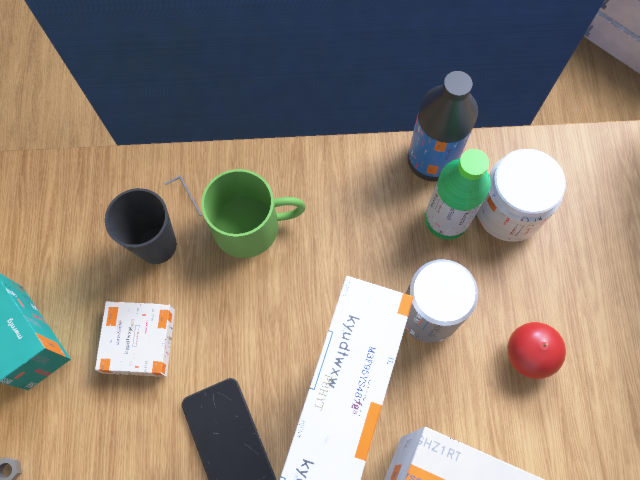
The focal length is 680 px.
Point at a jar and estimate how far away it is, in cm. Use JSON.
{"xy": [521, 195], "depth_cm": 78.3}
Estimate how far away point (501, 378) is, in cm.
81.4
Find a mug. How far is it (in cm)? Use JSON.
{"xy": [244, 211], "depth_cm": 88.0}
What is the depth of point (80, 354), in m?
0.83
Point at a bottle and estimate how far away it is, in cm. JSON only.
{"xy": [458, 195], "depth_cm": 75.0}
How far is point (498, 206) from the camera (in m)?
0.80
